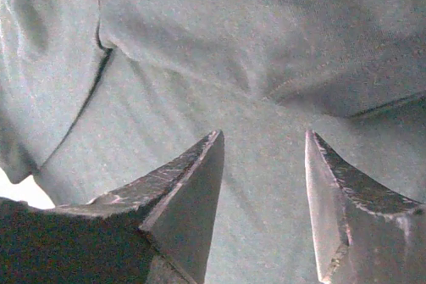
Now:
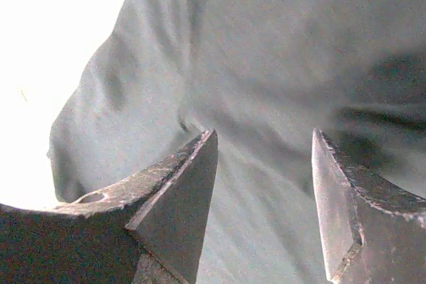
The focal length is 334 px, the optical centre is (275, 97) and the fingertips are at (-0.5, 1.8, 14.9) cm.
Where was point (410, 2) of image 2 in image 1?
out of view
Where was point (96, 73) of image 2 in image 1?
[11, 5]
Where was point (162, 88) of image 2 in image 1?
[78, 11]
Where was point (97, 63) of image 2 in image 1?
out of view
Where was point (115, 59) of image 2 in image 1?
out of view
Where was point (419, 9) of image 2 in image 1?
out of view
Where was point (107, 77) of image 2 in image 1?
[24, 9]
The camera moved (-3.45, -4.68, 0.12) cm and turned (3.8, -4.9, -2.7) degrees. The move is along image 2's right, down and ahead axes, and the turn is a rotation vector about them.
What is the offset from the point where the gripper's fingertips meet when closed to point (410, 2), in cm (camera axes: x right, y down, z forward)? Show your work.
Match in image 1: out of view, so can't triangulate
Estimated depth ≈ 13.2 cm
Right of the camera = (x − centre x) × depth / focal length = (410 − 275) × 13.2 / 334 = 5.3 cm
Down from the camera = (y − centre y) × depth / focal length = (2 − 97) × 13.2 / 334 = -3.8 cm
Offset = (right, down, depth) − fingertips = (5.3, -3.8, 13.2) − (-0.5, 1.8, 14.9) = (5.8, -5.6, -1.7) cm
If I closed now, would that point be between the fingertips? no
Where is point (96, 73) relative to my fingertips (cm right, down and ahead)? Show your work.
Match in image 1: (11, 5)
Lens distortion: small
Without the rotation = (11, 5) rotated by (-3.8, 4.9, 2.7) degrees = (62, 22)
Shift in y = 22 − 73 = -51 px
Pixels from centre = 22 − 97 = -75 px
Depth = (focal length × move down − pixels from centre × move ahead) / shift = (334 × (-4.68) − (-75) × 0.12) / (-51) = (-1563.12 − (-9)) / (-51) = -1554.12 / (-51) = 30.5 cm
Right of the camera = (x − centre x) × depth / focal length = (96 − 275) × 30.5 / 334 = -16.3 cm
Down from the camera = (y − centre y) × depth / focal length = (73 − 97) × 30.5 / 334 = -2.2 cm
Offset = (right, down, depth) − fingertips = (-16.3, -2.2, 30.5) − (-0.5, 1.8, 14.9) = (-15.8, -4.0, 15.6) cm
If I closed now, would that point be between the fingertips? no
